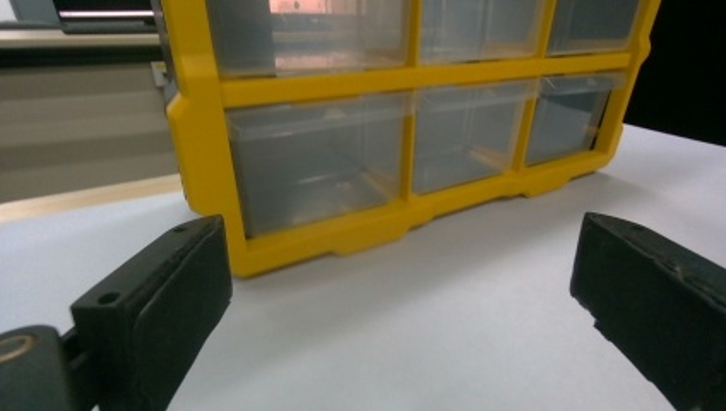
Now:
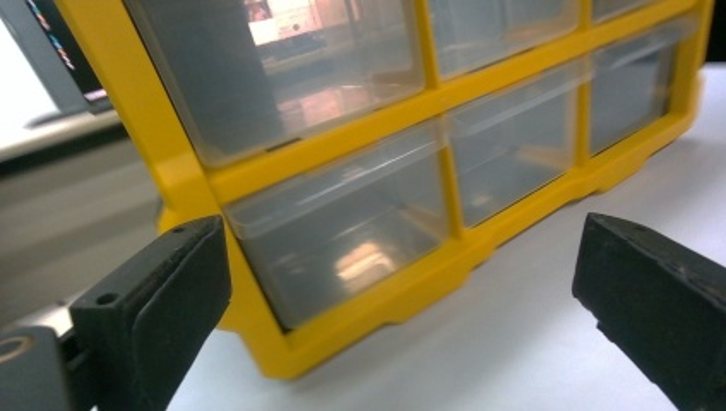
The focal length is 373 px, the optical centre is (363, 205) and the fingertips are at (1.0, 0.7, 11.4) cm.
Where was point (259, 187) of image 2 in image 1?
[258, 102]
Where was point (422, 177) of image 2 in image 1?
[386, 146]
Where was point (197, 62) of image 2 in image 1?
out of view
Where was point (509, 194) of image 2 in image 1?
[453, 178]
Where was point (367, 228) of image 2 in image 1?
[330, 181]
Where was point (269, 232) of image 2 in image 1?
[257, 139]
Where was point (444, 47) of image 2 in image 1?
[428, 45]
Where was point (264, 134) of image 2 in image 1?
[271, 63]
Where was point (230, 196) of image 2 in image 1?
[233, 102]
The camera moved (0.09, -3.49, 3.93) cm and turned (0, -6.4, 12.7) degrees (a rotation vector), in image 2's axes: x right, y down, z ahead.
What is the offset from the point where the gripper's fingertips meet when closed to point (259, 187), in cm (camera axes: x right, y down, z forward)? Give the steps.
Match in image 1: (258, 102)
Lens distortion: small
Corrected for the turn = (258, 102) rotated by (0, 6.4, -12.7) degrees = (282, 125)
Parallax in y = 125 - 187 = -62 px
Pixels from centre = 125 - 205 = -80 px
Depth = (focal length * move down - pixels from centre * move ahead) / parallax = (373 * (-3.49) - (-80) * 3.93) / (-62) = (-1301.77 - (-314.4)) / (-62) = -987.37 / (-62) = 15.9 cm
Right of the camera = (x - centre x) * depth / focal length = (259 - 363) * 15.9 / 373 = -4.4 cm
Down from the camera = (y - centre y) * depth / focal length = (187 - 205) * 15.9 / 373 = -0.8 cm
From the fingertips = (right, down, depth) - fingertips = (-4.4, -0.8, 15.9) - (1.0, 0.7, 11.4) = (-5.4, -1.5, 4.5) cm
Between the fingers? no
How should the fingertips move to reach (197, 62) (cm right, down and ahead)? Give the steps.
Match in image 1: out of view, so can't triangulate
Depth by eye: about 14.1 cm
Right of the camera = (x - centre x) * depth / focal length = (197 - 363) * 14.1 / 373 = -6.3 cm
Down from the camera = (y - centre y) * depth / focal length = (62 - 205) * 14.1 / 373 = -5.4 cm
From the fingertips = (right, down, depth) - fingertips = (-6.3, -5.4, 14.1) - (1.0, 0.7, 11.4) = (-7.3, -6.1, 2.7) cm
Between the fingers? no
